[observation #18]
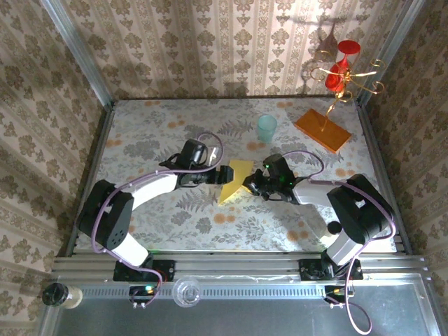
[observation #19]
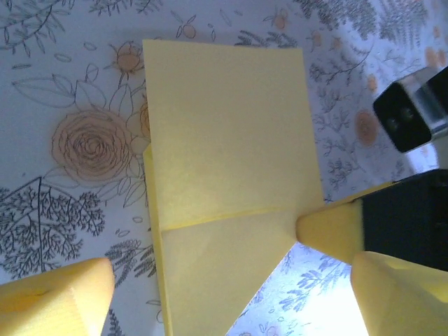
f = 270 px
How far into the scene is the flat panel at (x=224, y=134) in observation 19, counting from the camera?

16.3 centimeters

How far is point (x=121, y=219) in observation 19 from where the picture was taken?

15.0 centimeters

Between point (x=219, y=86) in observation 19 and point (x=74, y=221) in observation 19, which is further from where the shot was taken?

point (x=219, y=86) in observation 19

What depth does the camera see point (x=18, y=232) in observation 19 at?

12.5 centimeters

